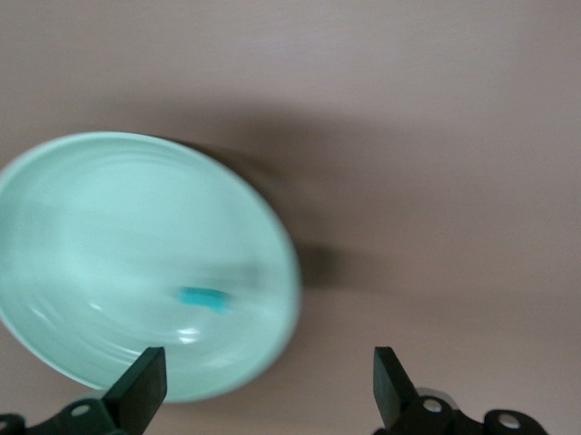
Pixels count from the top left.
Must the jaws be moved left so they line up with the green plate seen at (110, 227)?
yep
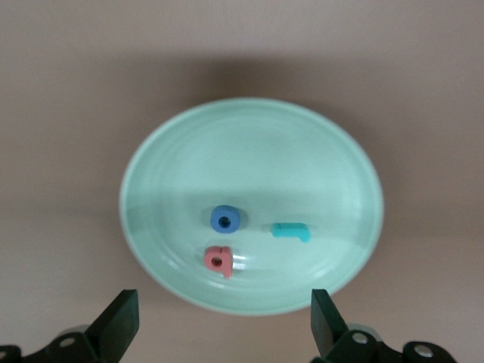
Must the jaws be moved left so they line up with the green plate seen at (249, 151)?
nope
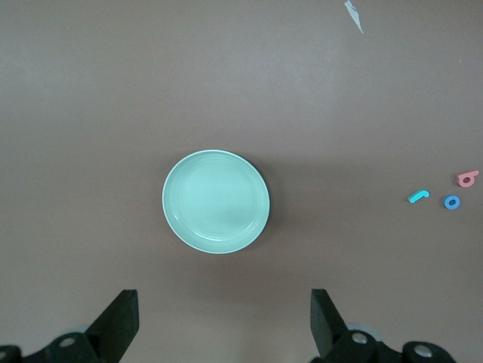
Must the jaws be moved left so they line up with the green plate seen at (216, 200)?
yep
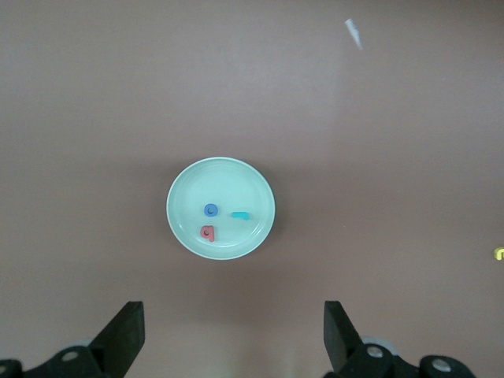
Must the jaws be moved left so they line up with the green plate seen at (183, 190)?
yep
